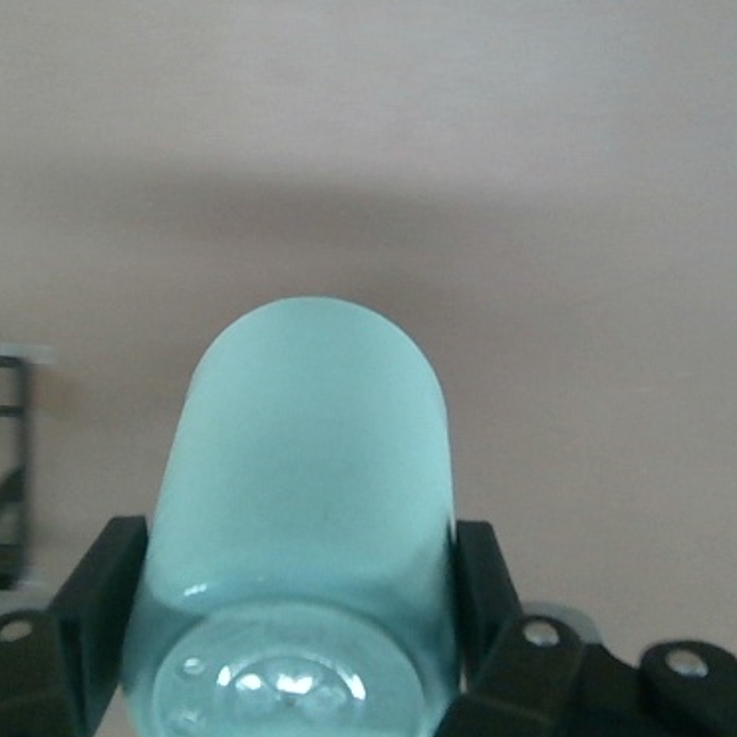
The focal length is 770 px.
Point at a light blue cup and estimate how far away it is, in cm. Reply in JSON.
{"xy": [293, 620], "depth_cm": 12.1}
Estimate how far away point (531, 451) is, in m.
0.414
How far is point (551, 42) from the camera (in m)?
0.369
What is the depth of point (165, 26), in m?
0.370
